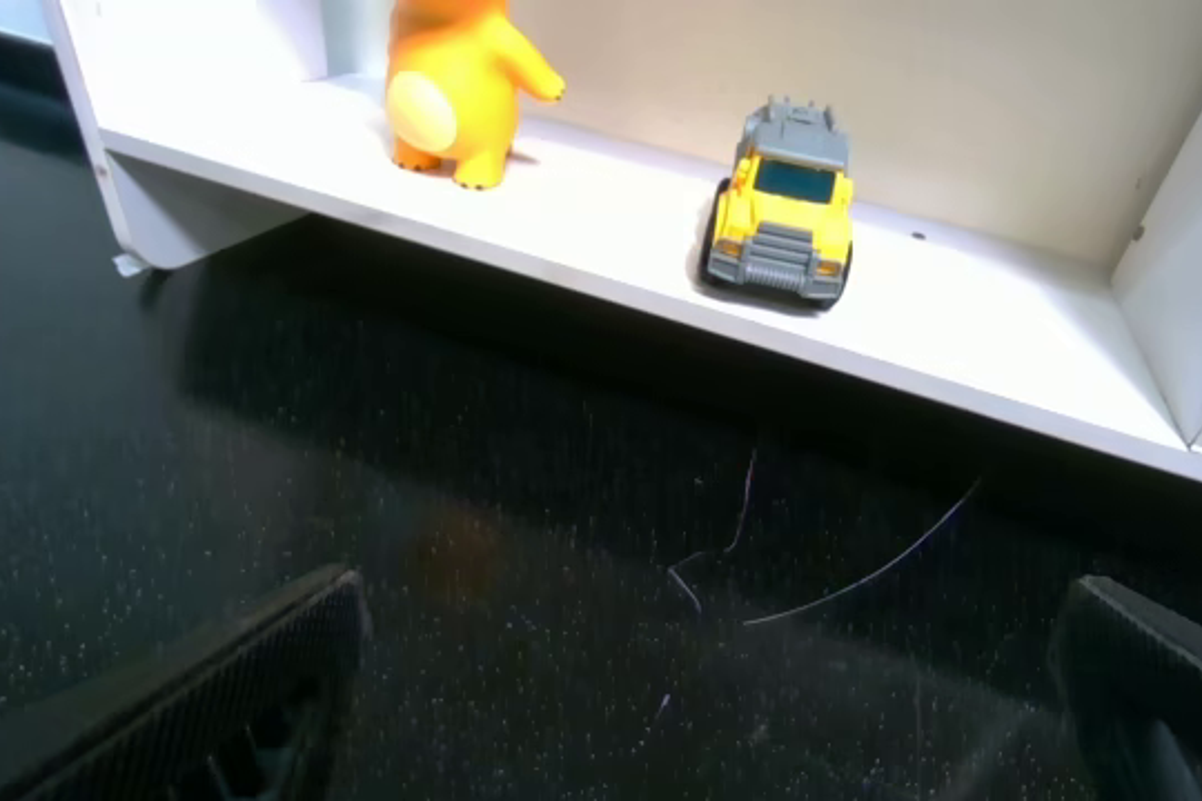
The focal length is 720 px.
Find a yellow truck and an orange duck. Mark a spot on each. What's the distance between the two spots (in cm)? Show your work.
Yellow truck: at (784, 201), depth ≈ 29.2 cm
Orange duck: at (464, 81), depth ≈ 34.3 cm
Offset in the image plane ≈ 16.1 cm
Depth offset = 34.3 − 29.2 = 5.1 cm
Total distance = √(offset in the image plane² + depth offset²) = √(16.1² + 5.1²) = 16.9 cm
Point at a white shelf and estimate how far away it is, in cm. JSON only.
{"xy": [1018, 334], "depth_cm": 33.5}
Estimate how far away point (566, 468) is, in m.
0.348
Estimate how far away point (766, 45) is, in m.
0.427
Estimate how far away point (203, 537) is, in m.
0.281
